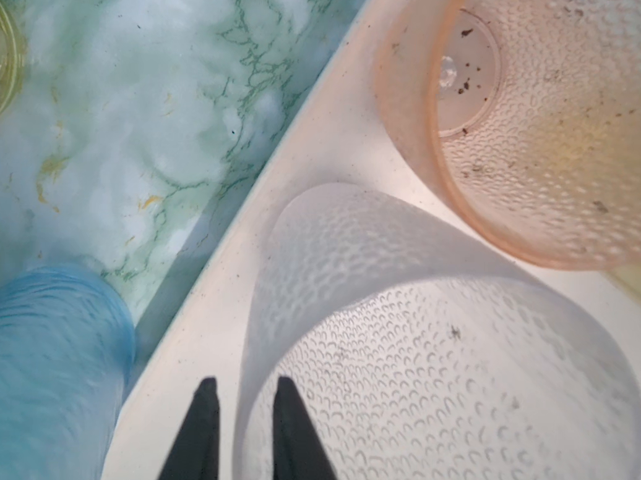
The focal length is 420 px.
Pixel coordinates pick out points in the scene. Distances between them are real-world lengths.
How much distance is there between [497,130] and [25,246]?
0.192 meters

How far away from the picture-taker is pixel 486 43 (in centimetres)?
15.8

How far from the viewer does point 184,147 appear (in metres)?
0.158

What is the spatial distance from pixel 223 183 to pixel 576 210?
0.372ft

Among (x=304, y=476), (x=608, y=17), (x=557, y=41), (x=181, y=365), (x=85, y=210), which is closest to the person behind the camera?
(x=304, y=476)

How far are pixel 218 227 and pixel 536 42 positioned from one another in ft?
0.426

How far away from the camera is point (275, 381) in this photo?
9.7cm

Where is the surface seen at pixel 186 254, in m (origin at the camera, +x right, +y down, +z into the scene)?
(-0.057, 0.005, 0.174)

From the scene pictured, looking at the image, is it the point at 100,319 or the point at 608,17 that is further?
the point at 100,319

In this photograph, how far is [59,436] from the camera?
0.376 feet

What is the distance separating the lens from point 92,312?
153 millimetres

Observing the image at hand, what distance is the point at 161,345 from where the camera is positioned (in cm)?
17.2

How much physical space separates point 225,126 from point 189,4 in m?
0.046

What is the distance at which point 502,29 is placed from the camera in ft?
0.499

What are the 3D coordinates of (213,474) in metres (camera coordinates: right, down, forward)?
(-0.020, 0.039, 0.082)

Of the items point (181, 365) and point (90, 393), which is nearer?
point (90, 393)

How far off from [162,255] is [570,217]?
14.0 centimetres

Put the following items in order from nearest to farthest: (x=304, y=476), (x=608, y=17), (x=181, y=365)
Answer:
(x=304, y=476) → (x=608, y=17) → (x=181, y=365)

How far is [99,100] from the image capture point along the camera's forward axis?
0.477 ft

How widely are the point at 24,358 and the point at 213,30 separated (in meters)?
0.122

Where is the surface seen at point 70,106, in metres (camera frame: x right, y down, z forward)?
(-0.098, -0.049, 0.144)

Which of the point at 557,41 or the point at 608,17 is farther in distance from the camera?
the point at 557,41

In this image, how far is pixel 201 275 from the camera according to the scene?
6.44 inches
